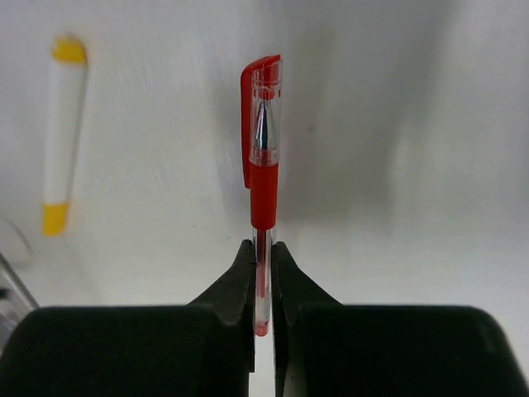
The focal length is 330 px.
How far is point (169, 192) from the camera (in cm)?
17.1
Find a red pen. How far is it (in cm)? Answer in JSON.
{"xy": [261, 74], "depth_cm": 10.0}
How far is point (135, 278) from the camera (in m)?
0.217
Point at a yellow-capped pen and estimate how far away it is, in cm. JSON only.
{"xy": [69, 54], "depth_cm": 13.8}
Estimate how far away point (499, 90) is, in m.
0.113
